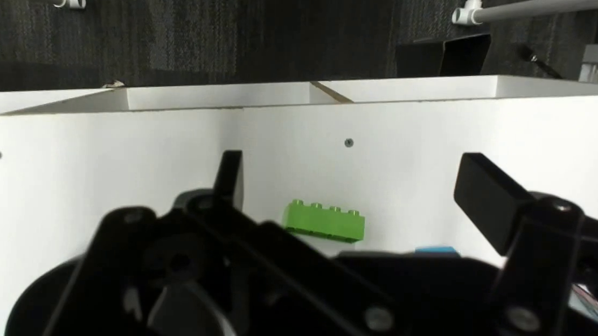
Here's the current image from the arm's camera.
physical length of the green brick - 0.066 m.
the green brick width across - 0.026 m.
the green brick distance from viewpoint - 0.315 m.
